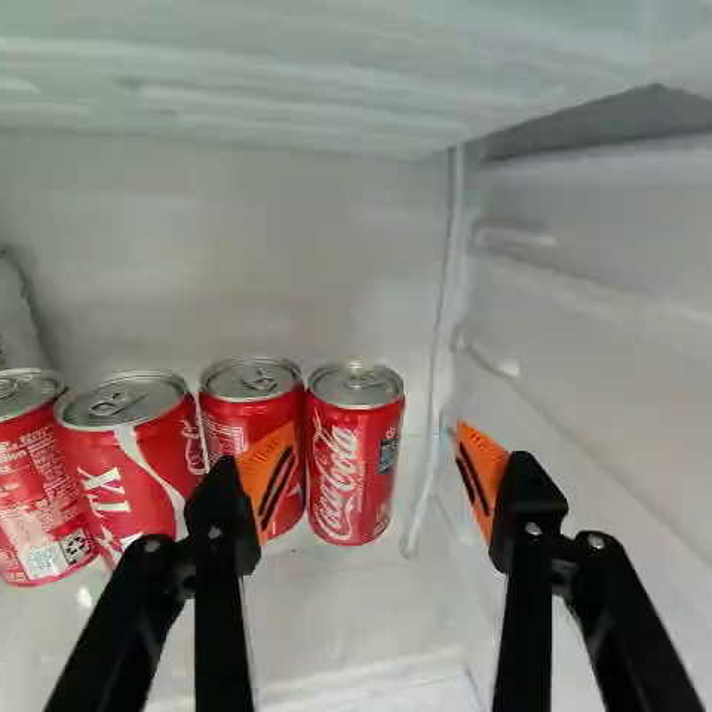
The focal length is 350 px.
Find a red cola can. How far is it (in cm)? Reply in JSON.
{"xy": [356, 459], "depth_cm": 19.0}
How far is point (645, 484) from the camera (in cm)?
15.3
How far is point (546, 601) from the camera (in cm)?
9.7
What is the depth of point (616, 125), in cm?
15.8
